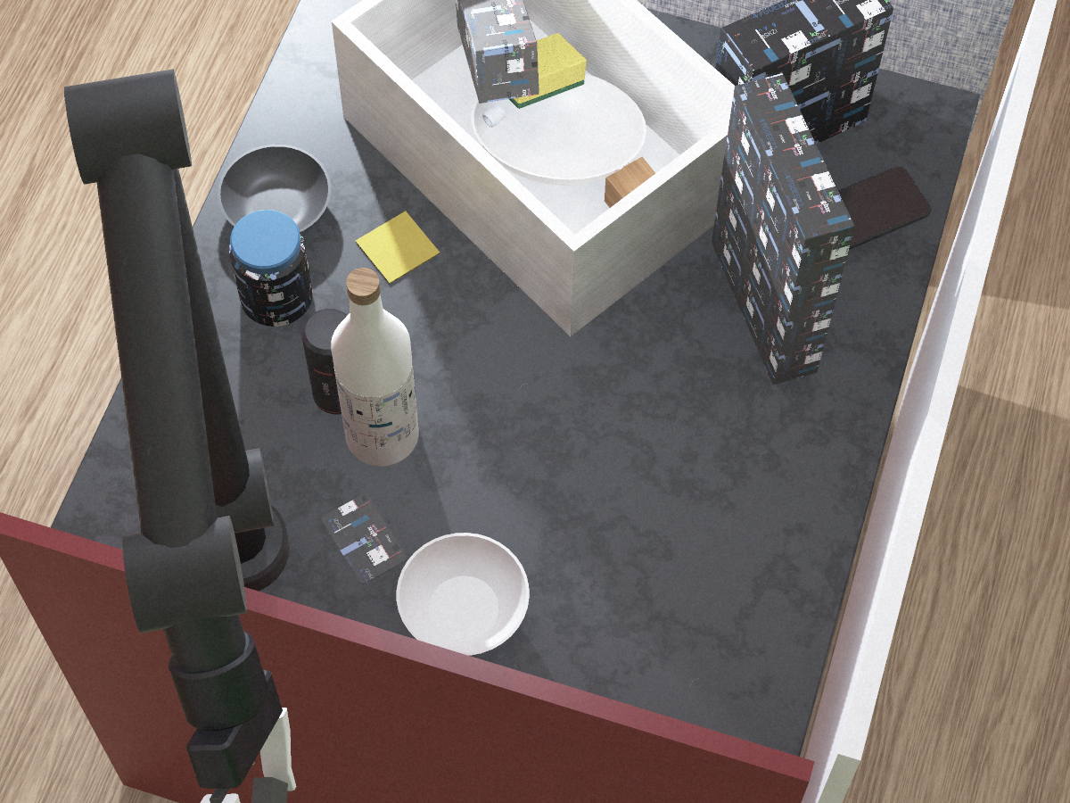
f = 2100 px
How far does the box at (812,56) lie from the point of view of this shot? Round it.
About 2.2 m.
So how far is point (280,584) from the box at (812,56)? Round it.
About 0.8 m.
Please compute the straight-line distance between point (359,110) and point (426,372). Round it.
About 0.3 m.
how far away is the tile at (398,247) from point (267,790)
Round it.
About 0.8 m.
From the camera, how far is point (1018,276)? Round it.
About 3.0 m.
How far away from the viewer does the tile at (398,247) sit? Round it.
About 2.3 m.
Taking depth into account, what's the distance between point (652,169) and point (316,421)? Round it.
About 0.5 m.
